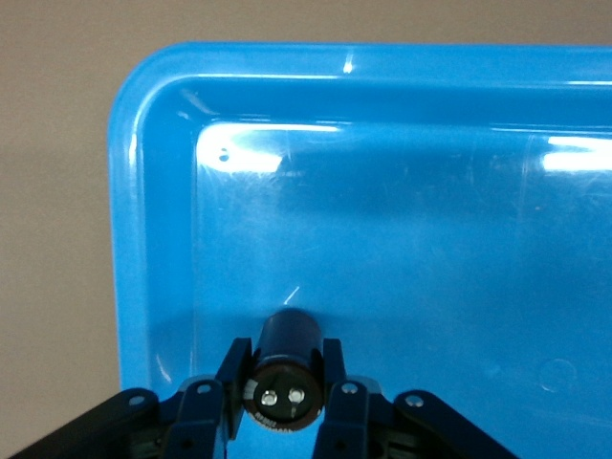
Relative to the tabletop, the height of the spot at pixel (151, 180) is 0.025 m.
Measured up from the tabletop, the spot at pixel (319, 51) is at 0.032 m.
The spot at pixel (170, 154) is 0.015 m above the tabletop.
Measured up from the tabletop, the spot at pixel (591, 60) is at 0.030 m.
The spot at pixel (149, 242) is 0.029 m above the tabletop.
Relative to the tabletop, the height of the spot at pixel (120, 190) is 0.034 m.
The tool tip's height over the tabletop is 0.019 m.
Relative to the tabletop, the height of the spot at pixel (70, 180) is 0.000 m.
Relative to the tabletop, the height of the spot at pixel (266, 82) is 0.028 m.
